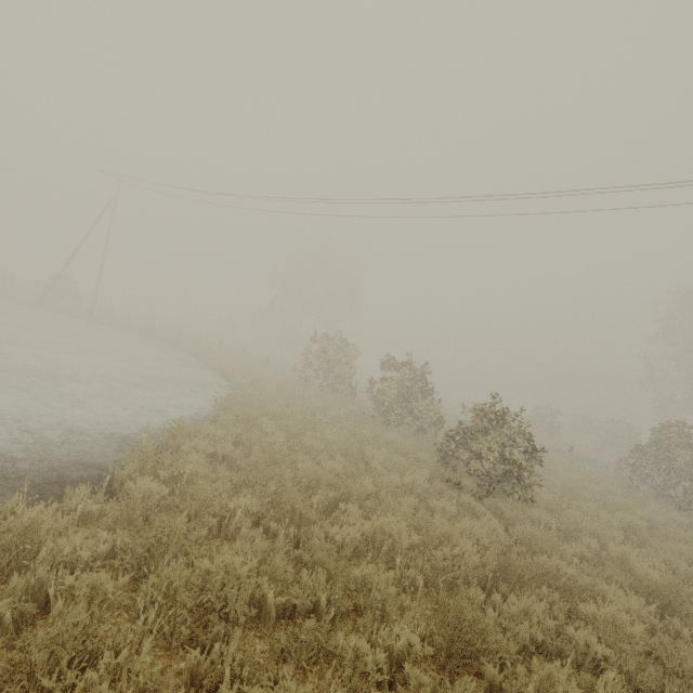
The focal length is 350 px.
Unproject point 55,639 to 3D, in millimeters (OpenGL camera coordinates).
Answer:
(-2021, -2036, -2408)

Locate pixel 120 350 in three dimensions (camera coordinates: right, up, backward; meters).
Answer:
(-12.50, -0.21, -19.19)

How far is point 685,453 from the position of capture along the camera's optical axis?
1338 centimetres

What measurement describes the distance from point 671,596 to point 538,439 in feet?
79.8

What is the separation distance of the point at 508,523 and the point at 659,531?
6667 millimetres

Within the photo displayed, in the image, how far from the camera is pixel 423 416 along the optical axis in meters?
13.8

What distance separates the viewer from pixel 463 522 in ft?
20.1

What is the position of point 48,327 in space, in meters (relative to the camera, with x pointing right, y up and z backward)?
(-17.56, 1.12, -20.39)

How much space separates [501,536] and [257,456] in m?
4.93

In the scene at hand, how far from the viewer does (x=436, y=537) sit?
546cm

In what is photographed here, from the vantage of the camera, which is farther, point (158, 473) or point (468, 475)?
point (468, 475)

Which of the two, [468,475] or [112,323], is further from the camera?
[112,323]

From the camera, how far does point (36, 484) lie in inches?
193

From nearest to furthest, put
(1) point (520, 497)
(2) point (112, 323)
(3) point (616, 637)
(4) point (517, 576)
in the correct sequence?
(3) point (616, 637) → (4) point (517, 576) → (1) point (520, 497) → (2) point (112, 323)

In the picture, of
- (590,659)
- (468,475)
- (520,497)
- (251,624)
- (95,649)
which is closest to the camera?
(95,649)

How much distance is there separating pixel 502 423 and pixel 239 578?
750 centimetres

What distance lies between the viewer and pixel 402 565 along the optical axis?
4766mm

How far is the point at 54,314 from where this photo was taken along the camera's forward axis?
2680 cm

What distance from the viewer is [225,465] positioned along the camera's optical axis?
691 centimetres

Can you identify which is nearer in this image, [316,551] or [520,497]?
[316,551]
